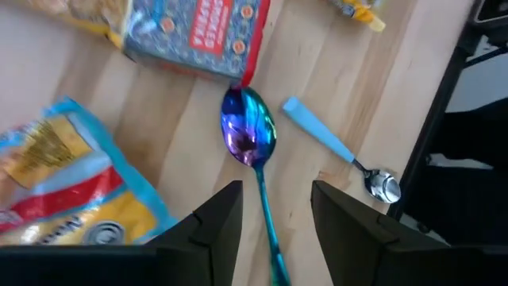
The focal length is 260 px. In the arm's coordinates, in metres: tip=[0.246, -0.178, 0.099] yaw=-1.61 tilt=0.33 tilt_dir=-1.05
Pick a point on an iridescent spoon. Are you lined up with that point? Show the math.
Iridescent spoon: pixel (248, 137)
Spot straight below the gripper: (236, 149)
Gap right in the picture ≈ 0.010 m
Gap up in the picture ≈ 0.009 m
Picture right, in the arm's axes = (cos(yaw), sin(yaw)) = (cos(-1.61), sin(-1.61)) = (-0.039, -0.999)
Picture up, in the arm's axes = (-sin(yaw), cos(yaw)) = (0.999, -0.039)
Move = gap right * picture right + gap up * picture up = 0.010 * (-0.039, -0.999) + 0.009 * (0.999, -0.039) = (0.009, -0.010) m
Target = tip + move = (0.246, -0.178) + (0.009, -0.010) = (0.255, -0.188) m
Length of the move = sqrt(0.009^2 + (-0.010)^2) = 0.013 m
Lined up (within 0.02 m)? 0.013 < 0.02, so yes
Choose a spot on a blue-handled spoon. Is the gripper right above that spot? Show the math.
Blue-handled spoon: pixel (333, 147)
Spot straight below the gripper: (236, 149)
Gap right in the picture ≈ 0.093 m
Gap up in the picture ≈ -0.005 m
Picture right, in the arm's axes = (cos(yaw), sin(yaw)) = (cos(-1.61), sin(-1.61)) = (-0.039, -0.999)
Picture up, in the arm's axes = (-sin(yaw), cos(yaw)) = (0.999, -0.039)
Move = gap right * picture right + gap up * picture up = 0.093 * (-0.039, -0.999) + (-0.005) * (0.999, -0.039) = (-0.009, -0.093) m
Target = tip + move = (0.246, -0.178) + (-0.009, -0.093) = (0.237, -0.271) m
Length of the move = sqrt((-0.009)^2 + (-0.093)^2) = 0.093 m
Lined up (within 0.02 m)? 0.093 >= 0.02, so no
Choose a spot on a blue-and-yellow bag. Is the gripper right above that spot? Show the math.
Blue-and-yellow bag: pixel (64, 183)
Spot straight below the gripper: (236, 149)
Gap right in the picture ≈ -0.108 m
Gap up in the picture ≈ -0.011 m
Picture right, in the arm's axes = (cos(yaw), sin(yaw)) = (cos(-1.61), sin(-1.61)) = (-0.039, -0.999)
Picture up, in the arm's axes = (-sin(yaw), cos(yaw)) = (0.999, -0.039)
Move = gap right * picture right + gap up * picture up = -0.108 * (-0.039, -0.999) + (-0.011) * (0.999, -0.039) = (-0.007, 0.108) m
Target = tip + move = (0.246, -0.178) + (-0.007, 0.108) = (0.239, -0.070) m
Length of the move = sqrt((-0.007)^2 + 0.108^2) = 0.108 m
Lined up (within 0.02 m)? 0.108 >= 0.02, so no
